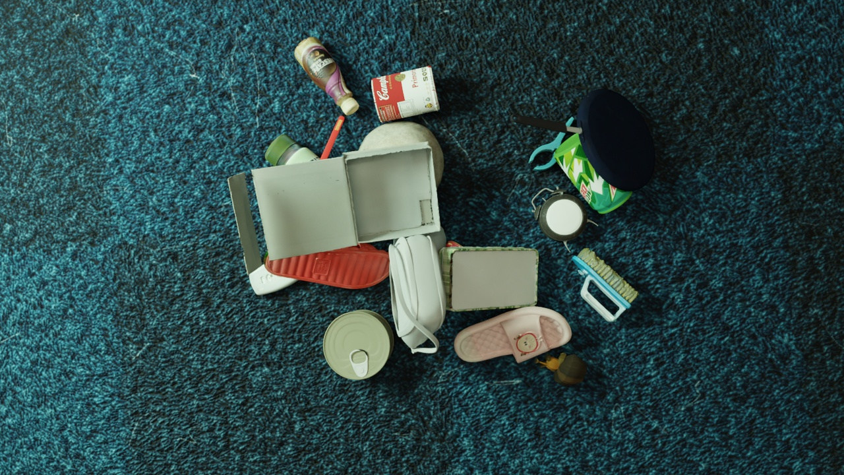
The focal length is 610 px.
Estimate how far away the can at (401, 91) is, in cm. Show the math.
Edges: (374, 101), (435, 87)
Actual span across the view ≈ 12.2 cm
Span in pixels = √((435 − 374)² + (101 − 87)²) = 63 px
Depth = focal length × actual span / span in pixels = 610 × 12.2 / 63 = 118.1 cm
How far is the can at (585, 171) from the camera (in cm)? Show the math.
Edges: (560, 144), (618, 207)
Actual span across the view ≈ 15.9 cm
Span in pixels = √((618 − 560)² + (207 − 144)²) = 86 px
Depth = focal length × actual span / span in pixels = 610 × 15.9 / 86 = 112.8 cm
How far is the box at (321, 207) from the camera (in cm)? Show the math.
Edges: (234, 216), (434, 172)
Actual span across the view ≈ 36.5 cm
Span in pixels = √((434 − 234)² + (216 − 172)²) = 205 px
Depth = focal length × actual span / span in pixels = 610 × 36.5 / 205 = 108.6 cm
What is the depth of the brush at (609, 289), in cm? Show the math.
Edges: (573, 256), (628, 308)
Actual span across the view ≈ 14.3 cm
Span in pixels = √((628 − 573)² + (308 − 256)²) = 76 px
Depth = focal length × actual span / span in pixels = 610 × 14.3 / 76 = 114.8 cm
